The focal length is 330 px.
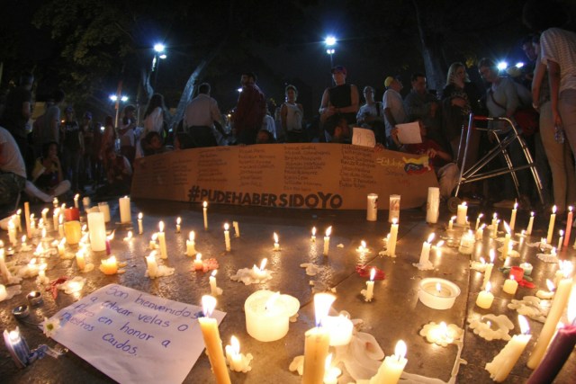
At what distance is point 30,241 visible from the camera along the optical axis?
4.07 metres

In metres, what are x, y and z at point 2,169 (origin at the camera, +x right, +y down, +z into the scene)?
(-4.76, -0.37, 5.57)

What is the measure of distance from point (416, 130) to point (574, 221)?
93.3 inches

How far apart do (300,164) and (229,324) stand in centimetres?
374

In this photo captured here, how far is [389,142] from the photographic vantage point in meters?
6.62

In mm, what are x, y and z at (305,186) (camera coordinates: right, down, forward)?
(296, -91, 5648)

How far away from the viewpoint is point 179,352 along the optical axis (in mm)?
1915

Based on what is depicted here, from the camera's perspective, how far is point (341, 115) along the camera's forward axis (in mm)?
6766

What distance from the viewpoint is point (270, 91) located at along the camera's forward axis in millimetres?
28250

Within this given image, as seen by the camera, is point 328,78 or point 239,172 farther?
point 328,78

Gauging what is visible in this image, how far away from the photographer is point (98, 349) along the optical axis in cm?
197

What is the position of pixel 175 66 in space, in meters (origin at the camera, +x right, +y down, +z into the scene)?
(-7.23, -8.01, 21.44)

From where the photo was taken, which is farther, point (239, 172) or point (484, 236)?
point (239, 172)

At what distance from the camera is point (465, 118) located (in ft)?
18.3

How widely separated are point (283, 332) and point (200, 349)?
0.49 metres

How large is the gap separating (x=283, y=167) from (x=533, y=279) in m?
3.81

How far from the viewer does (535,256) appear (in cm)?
335

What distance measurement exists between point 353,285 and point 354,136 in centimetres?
327

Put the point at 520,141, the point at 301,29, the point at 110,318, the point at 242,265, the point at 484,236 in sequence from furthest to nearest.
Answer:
the point at 301,29 → the point at 520,141 → the point at 484,236 → the point at 242,265 → the point at 110,318

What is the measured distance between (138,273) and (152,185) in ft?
13.8

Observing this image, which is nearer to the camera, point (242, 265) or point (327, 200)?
point (242, 265)

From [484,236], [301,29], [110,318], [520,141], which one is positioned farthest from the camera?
[301,29]

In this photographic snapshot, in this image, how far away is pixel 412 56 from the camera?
1572 cm
